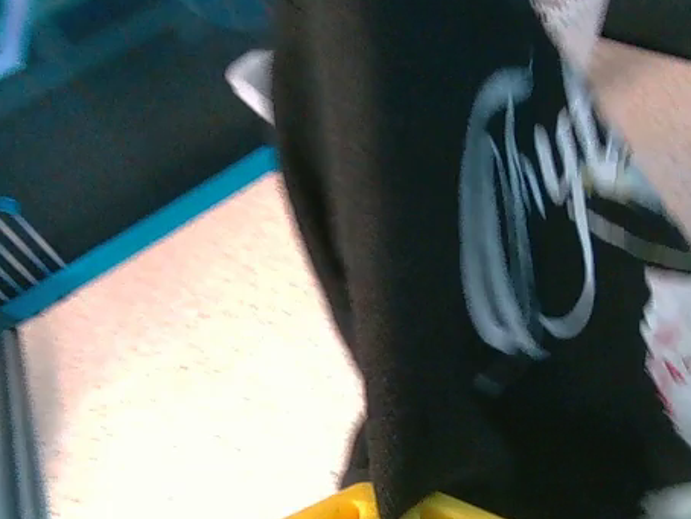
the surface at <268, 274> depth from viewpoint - 22.2 inches.
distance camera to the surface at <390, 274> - 3.1 inches.
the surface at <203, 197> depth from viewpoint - 28.6 inches.
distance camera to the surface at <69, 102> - 25.4 inches.
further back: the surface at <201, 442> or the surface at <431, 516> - The surface at <201, 442>.
